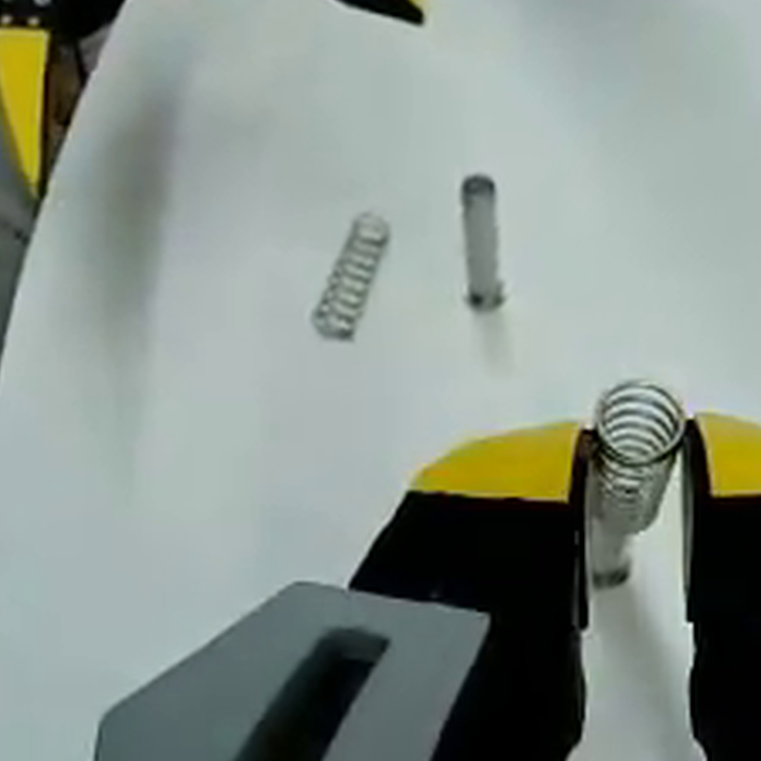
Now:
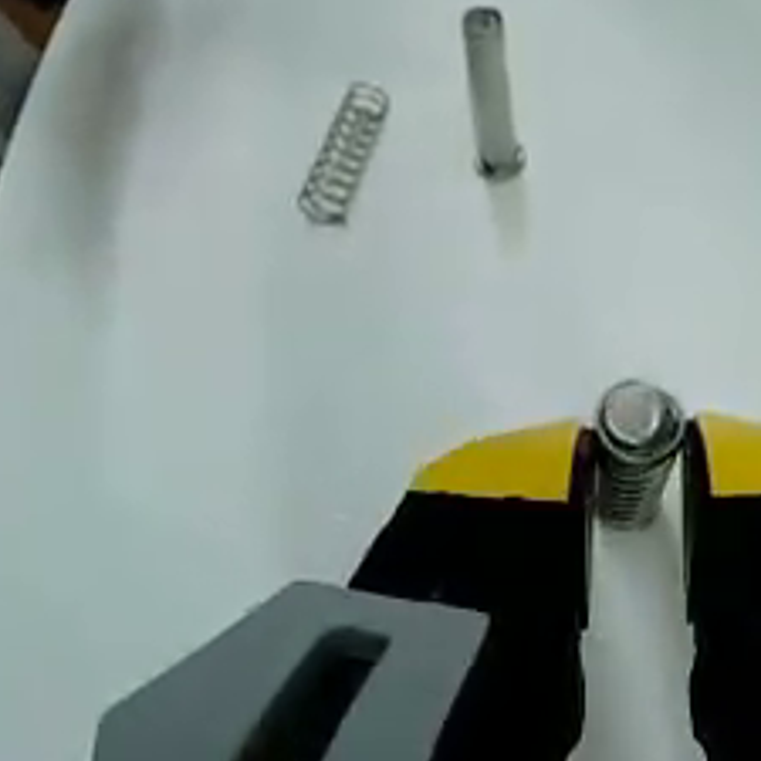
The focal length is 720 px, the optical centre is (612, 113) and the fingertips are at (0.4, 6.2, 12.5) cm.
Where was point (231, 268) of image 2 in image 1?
[253, 367]
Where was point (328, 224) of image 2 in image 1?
[338, 338]
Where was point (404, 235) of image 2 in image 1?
[402, 350]
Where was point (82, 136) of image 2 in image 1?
[113, 222]
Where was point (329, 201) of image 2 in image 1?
[340, 319]
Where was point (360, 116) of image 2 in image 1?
[365, 244]
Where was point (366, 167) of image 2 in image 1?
[370, 289]
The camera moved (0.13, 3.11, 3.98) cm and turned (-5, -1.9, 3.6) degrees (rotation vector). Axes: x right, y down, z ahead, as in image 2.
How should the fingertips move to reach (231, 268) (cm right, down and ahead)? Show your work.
Same point in image 1: (253, 367)
Lens distortion: too large to triangulate
Depth by eye ≈ 19.5 cm
Right of the camera ≈ -11.7 cm
Down from the camera ≈ 4.8 cm
Offset = (right, down, depth) − fingertips = (-11.7, 4.8, 19.5) − (0.4, 6.2, 12.5) = (-12.1, -1.4, 7.0) cm
Between the fingers? no
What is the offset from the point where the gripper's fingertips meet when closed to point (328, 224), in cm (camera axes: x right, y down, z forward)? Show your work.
Same point in image 1: (338, 338)
Lens distortion: too large to triangulate
Depth by eye ≈ 21.0 cm
Right of the camera ≈ -8.8 cm
Down from the camera ≈ 3.4 cm
Offset = (right, down, depth) − fingertips = (-8.8, 3.4, 21.0) − (0.4, 6.2, 12.5) = (-9.2, -2.8, 8.5) cm
Between the fingers? no
